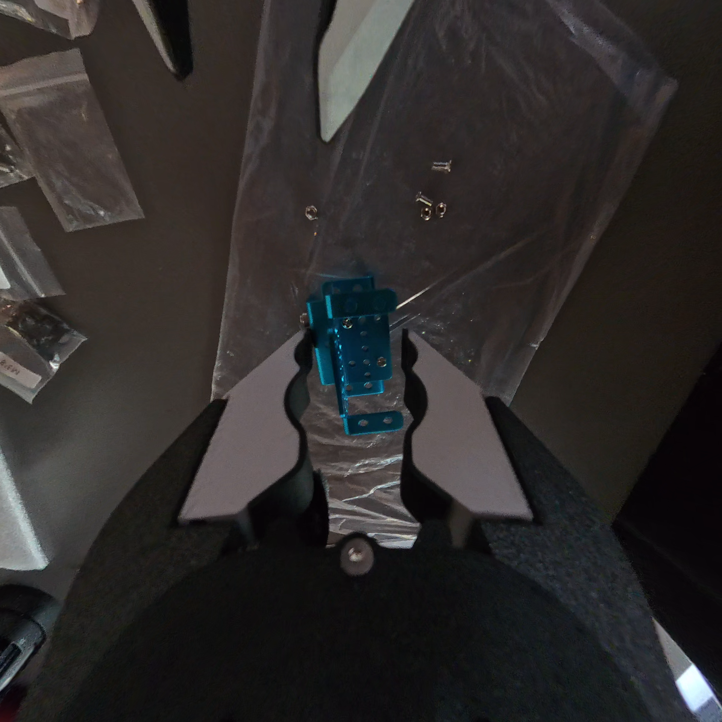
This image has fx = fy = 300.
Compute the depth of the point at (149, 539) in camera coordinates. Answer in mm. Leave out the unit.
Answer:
57
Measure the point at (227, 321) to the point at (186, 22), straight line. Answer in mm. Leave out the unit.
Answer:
111
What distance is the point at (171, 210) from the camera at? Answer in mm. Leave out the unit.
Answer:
142
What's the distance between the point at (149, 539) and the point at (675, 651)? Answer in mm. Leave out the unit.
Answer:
528
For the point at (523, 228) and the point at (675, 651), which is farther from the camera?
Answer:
point at (675, 651)
